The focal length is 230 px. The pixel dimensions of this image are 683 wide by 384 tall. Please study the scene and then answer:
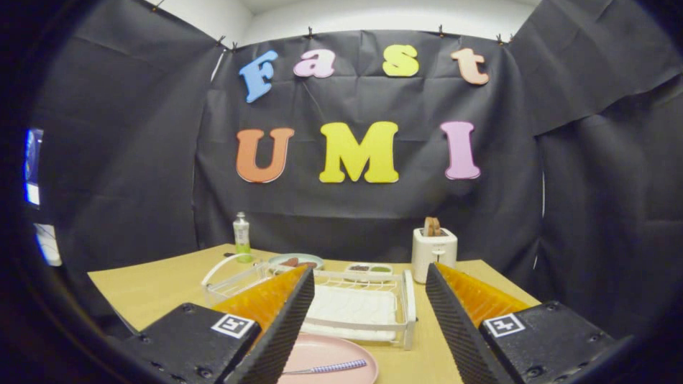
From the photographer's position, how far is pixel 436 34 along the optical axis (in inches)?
38.32

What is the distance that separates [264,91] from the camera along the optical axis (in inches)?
42.72

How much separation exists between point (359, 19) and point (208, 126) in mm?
1212

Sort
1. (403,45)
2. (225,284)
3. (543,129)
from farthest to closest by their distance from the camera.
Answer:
(403,45) > (543,129) > (225,284)

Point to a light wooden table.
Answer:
[143, 290]

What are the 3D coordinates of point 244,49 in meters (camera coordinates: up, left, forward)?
(1.032, 0.682, 1.136)

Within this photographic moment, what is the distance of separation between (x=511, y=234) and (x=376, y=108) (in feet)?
3.035

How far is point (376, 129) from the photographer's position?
3.256ft

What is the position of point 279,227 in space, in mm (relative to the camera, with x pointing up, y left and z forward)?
(-188, 287, 1027)

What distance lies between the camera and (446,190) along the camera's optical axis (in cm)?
92.1

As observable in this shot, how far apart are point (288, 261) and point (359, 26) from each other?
1525 mm

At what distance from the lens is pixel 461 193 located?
2.978ft

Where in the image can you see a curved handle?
(229, 273)

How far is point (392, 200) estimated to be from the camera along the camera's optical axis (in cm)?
95.7

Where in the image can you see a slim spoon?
(326,368)

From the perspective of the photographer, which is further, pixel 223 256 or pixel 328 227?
pixel 328 227

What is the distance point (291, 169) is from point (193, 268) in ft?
2.139

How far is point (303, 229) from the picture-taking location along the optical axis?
1.008 m

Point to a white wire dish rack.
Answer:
[402,305]

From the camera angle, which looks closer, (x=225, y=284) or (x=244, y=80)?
(x=225, y=284)

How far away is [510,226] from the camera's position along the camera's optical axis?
834 millimetres
